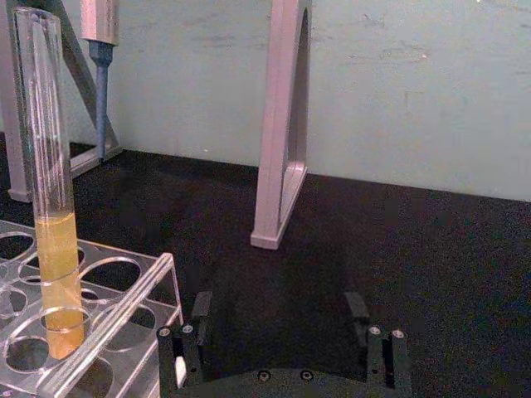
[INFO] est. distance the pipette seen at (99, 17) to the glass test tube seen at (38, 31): 14.6 cm
